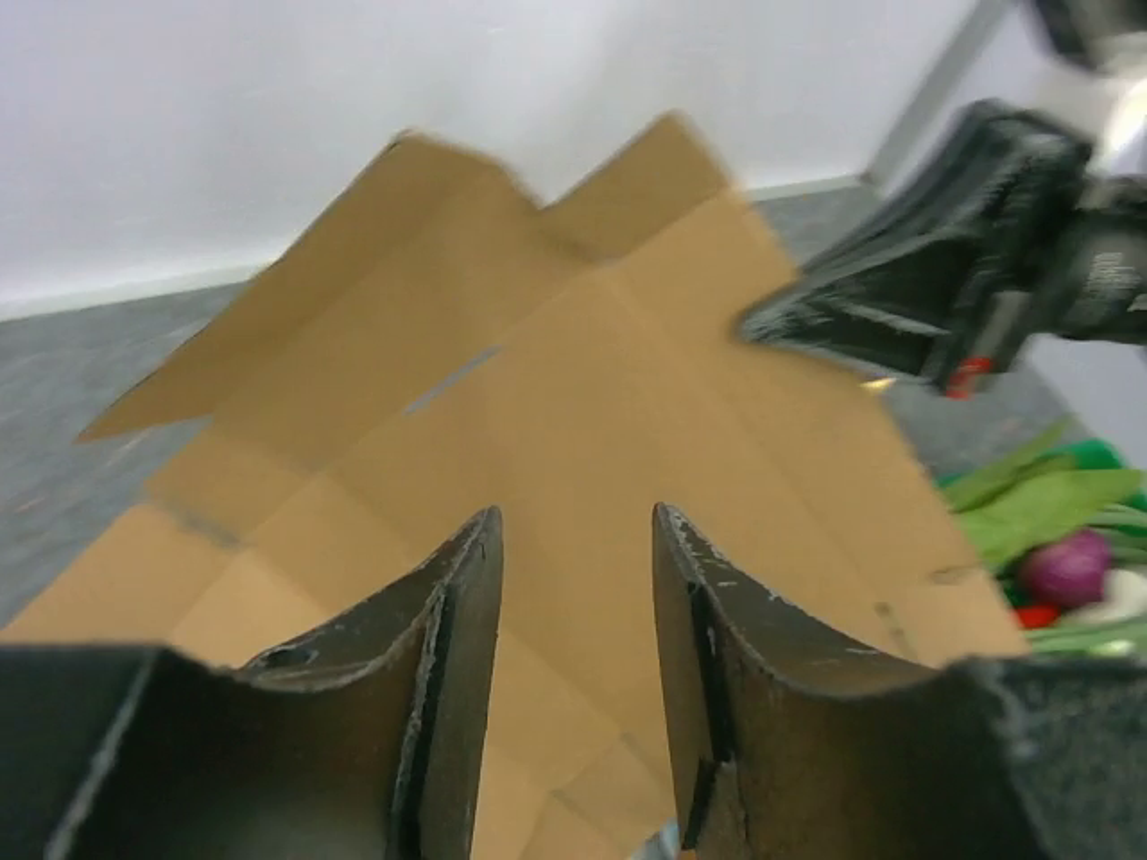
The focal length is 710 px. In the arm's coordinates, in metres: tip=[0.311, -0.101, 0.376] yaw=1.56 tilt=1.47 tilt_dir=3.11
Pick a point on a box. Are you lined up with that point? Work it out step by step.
Box: pixel (459, 348)
Where the gripper would land if it went straight down: (470, 779)
Gap right in the picture ≈ -0.031 m
Gap up in the picture ≈ 0.132 m
Picture right, in the arm's axes = (cos(yaw), sin(yaw)) = (cos(1.56), sin(1.56)) = (0.011, 1.000)
Picture up, in the arm's axes = (-sin(yaw), cos(yaw)) = (-1.000, 0.011)
Move = gap right * picture right + gap up * picture up = -0.031 * (0.011, 1.000) + 0.132 * (-1.000, 0.011) = (-0.132, -0.030) m
New position = tip + move = (0.311, -0.101) + (-0.132, -0.030) = (0.179, -0.131) m
Distance to move = sqrt((-0.132)^2 + (-0.030)^2) = 0.135 m
Lined up (within 0.02 m)? 0.135 >= 0.02, so no
